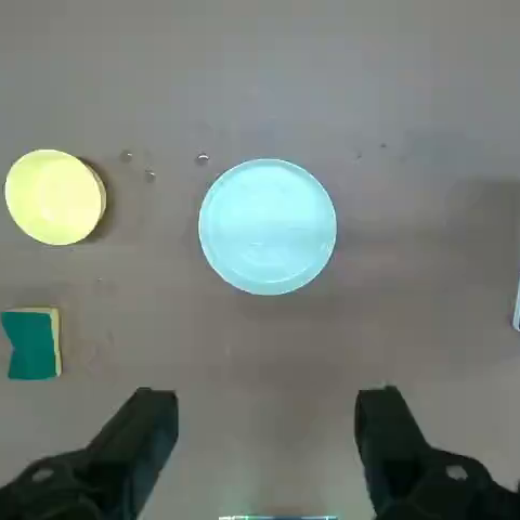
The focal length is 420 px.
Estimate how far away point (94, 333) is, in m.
0.612
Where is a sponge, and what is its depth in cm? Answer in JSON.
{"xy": [31, 342], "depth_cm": 58.7}
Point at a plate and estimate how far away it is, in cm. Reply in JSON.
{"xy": [268, 226], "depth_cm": 57.6}
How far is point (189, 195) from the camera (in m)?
0.566
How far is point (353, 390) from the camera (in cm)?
64.1
